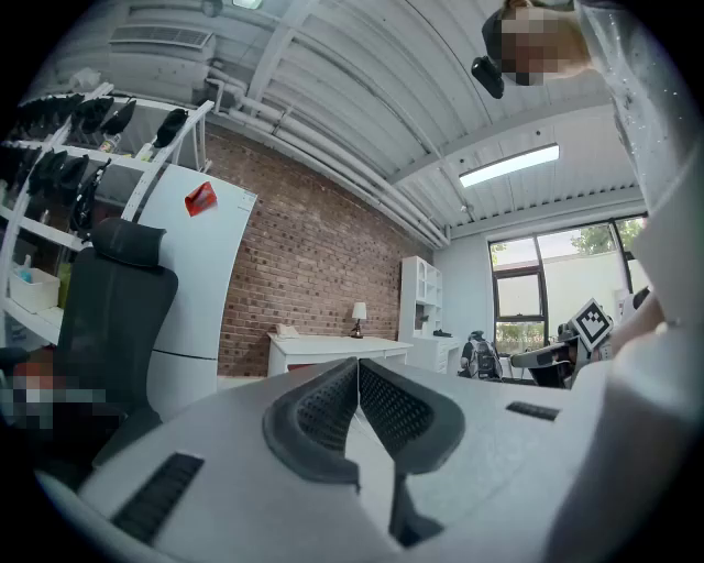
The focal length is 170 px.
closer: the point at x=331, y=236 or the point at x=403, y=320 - the point at x=331, y=236
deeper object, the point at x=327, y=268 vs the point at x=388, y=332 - the point at x=388, y=332
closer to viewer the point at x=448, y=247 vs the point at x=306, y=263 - the point at x=306, y=263
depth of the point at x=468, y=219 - 2.76 metres
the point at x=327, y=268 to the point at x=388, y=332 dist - 1.26 metres
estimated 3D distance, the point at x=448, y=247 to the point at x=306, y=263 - 2.94 metres
